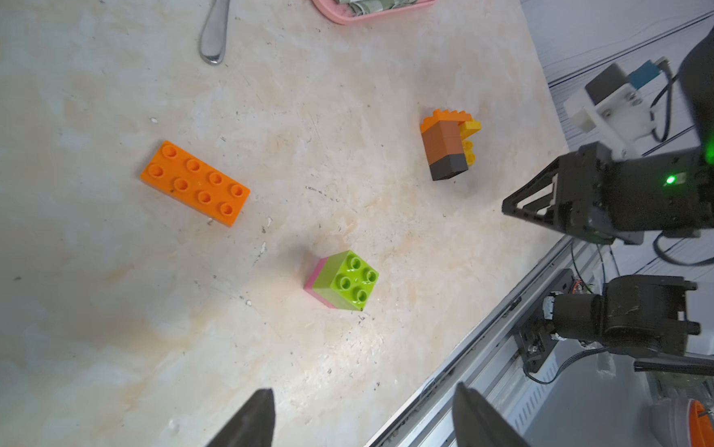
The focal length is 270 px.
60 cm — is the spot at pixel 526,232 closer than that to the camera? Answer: Yes
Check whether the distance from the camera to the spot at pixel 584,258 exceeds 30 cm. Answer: Yes
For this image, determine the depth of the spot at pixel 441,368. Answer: 30.0 cm
